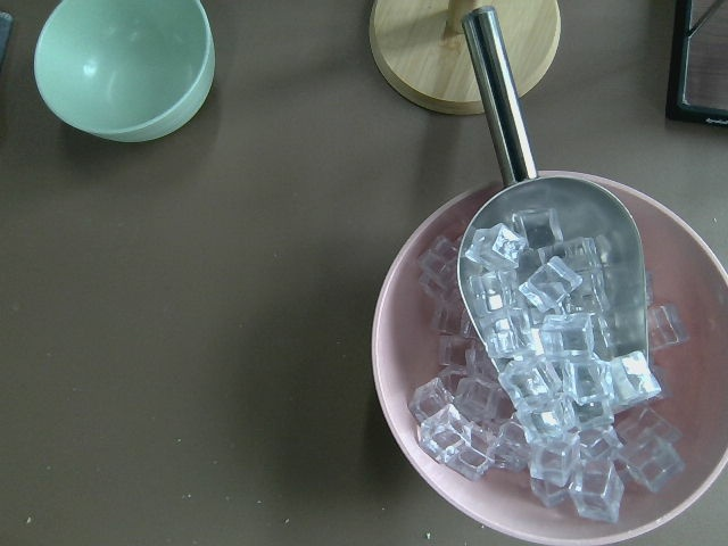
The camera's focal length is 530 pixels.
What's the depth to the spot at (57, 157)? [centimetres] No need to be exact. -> Looks like 44 centimetres.
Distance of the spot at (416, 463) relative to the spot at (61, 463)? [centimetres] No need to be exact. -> 28 centimetres or so.
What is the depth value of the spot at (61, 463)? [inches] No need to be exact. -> Estimated at 15 inches.
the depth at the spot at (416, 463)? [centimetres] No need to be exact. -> Maybe 28 centimetres.
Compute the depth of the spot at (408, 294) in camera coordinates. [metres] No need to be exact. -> Maybe 0.33 metres.
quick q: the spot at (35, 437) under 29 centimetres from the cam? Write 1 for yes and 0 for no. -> 0
